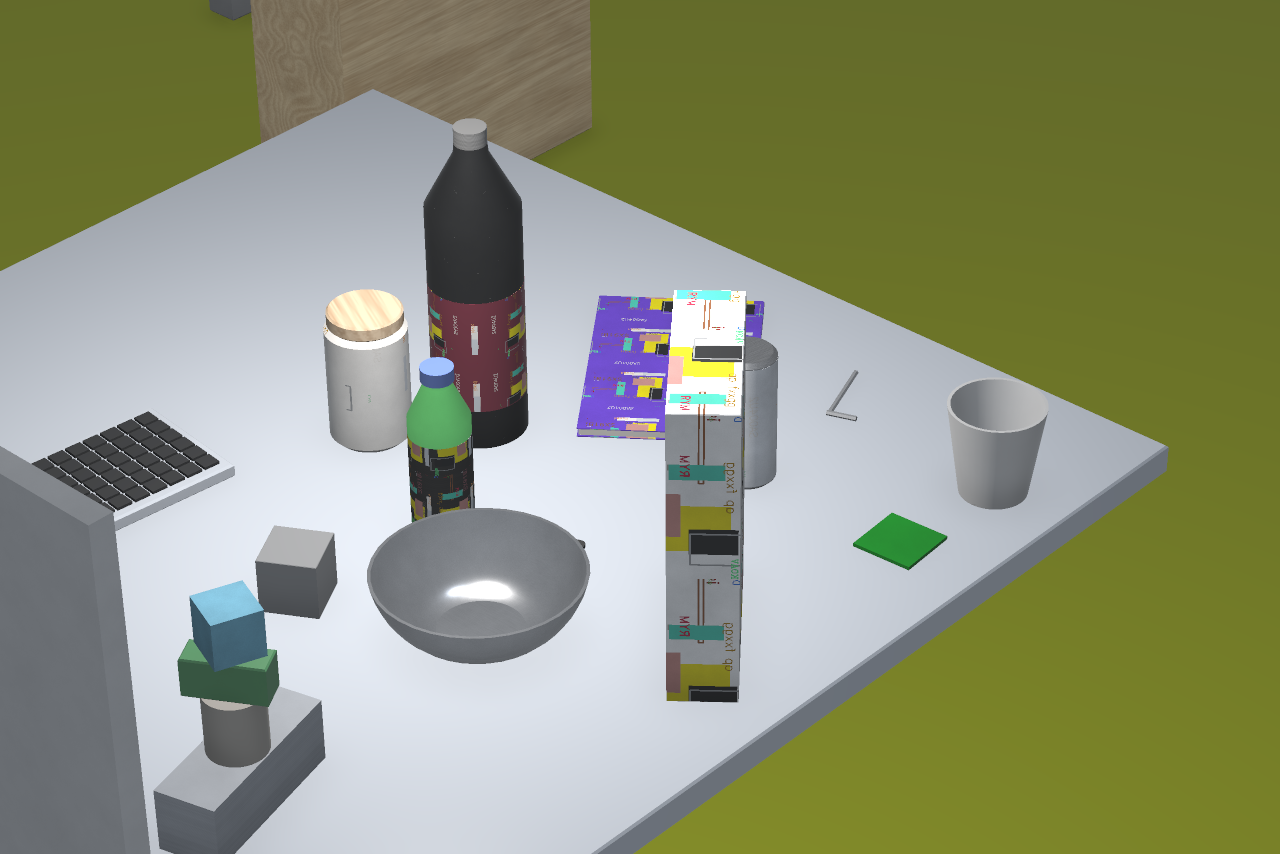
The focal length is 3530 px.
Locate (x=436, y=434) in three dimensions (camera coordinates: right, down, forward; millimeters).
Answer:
(-176, 6, 3049)

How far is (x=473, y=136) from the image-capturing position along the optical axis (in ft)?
10.140

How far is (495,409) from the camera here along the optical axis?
321.6 cm

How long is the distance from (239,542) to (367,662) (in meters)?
0.215

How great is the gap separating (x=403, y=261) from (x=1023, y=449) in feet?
2.388

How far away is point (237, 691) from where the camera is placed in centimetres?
272.8

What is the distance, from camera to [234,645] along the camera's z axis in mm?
2705

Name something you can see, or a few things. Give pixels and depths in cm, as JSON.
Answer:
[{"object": "block", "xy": [228, 625], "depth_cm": 269.3}, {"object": "cup", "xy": [995, 439], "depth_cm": 309.3}]

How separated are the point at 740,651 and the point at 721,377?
0.285 meters

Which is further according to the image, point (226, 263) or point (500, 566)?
point (226, 263)

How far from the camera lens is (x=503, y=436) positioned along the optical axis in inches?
127.41

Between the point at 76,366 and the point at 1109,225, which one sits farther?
the point at 1109,225

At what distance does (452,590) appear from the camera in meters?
3.038

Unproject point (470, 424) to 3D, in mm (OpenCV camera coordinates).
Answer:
(-147, -2, 3071)

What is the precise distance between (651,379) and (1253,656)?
114.5cm

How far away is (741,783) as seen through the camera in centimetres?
396.6

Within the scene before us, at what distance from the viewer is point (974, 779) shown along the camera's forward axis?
396.9 cm
